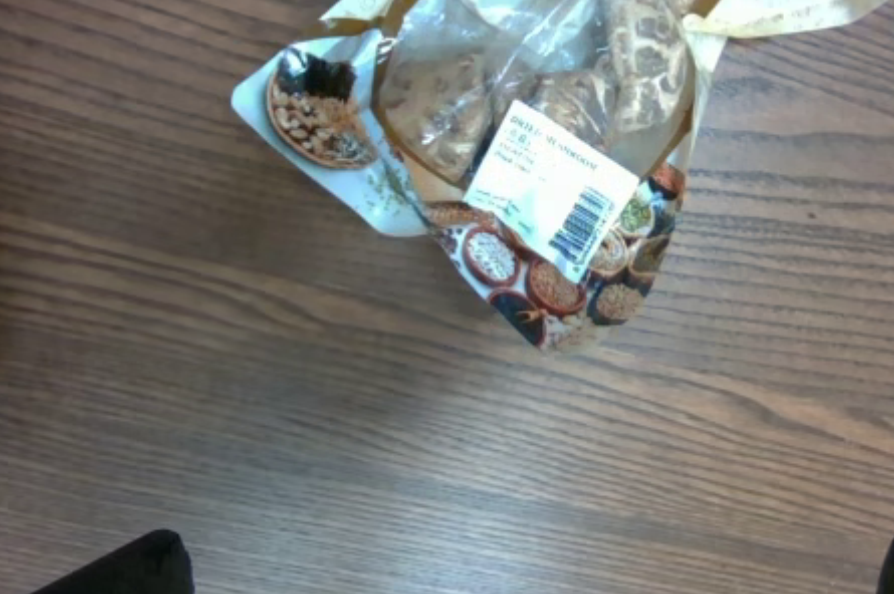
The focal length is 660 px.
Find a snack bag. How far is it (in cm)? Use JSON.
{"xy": [485, 103], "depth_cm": 19.8}
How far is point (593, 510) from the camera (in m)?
0.292
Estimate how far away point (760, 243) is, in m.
0.269
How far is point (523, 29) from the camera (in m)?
0.205
